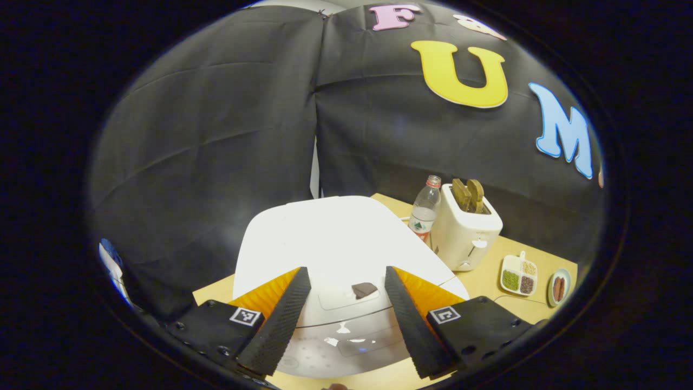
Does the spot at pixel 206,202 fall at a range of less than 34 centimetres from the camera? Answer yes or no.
no
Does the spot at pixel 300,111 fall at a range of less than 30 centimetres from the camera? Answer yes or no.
no
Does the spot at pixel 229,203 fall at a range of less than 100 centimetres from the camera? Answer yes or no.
yes
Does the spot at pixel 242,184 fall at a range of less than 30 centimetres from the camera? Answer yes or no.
no
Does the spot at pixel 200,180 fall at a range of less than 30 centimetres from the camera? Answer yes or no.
no
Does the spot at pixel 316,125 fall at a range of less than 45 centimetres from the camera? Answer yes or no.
no
